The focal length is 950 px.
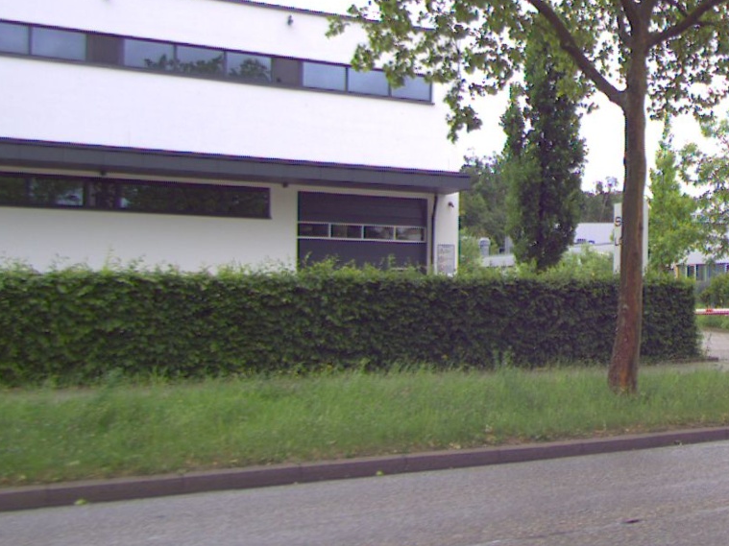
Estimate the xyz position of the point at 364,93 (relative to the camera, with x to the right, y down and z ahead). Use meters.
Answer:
(0.09, -5.50, 30.93)

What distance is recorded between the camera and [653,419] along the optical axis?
10.6m

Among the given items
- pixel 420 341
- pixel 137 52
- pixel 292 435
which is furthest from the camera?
pixel 137 52

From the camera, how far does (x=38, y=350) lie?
47.2 ft

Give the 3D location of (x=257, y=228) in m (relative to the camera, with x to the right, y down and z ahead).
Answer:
(-3.04, -1.27, 30.00)

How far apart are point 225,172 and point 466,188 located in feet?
24.8

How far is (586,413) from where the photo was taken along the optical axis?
1071 centimetres

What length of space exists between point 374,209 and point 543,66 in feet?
37.2

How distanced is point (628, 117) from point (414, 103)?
19.5 meters

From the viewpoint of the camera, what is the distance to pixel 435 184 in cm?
3162

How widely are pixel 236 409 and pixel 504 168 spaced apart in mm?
11650

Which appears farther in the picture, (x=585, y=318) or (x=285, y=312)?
(x=585, y=318)

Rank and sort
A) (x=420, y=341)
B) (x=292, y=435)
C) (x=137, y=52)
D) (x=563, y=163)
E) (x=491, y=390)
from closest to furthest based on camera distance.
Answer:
(x=292, y=435) < (x=491, y=390) < (x=420, y=341) < (x=563, y=163) < (x=137, y=52)

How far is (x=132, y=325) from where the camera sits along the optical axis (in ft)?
48.2

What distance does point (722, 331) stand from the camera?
2469 cm

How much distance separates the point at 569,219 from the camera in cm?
2028

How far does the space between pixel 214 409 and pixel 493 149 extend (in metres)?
12.5

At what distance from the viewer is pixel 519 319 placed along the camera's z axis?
16.7 meters

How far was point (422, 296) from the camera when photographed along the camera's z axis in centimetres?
1624

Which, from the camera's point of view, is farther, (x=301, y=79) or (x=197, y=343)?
(x=301, y=79)

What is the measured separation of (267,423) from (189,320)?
5.19m

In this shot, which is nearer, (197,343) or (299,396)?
(299,396)

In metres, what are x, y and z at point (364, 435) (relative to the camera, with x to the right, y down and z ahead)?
(0.03, 1.55, 9.69)
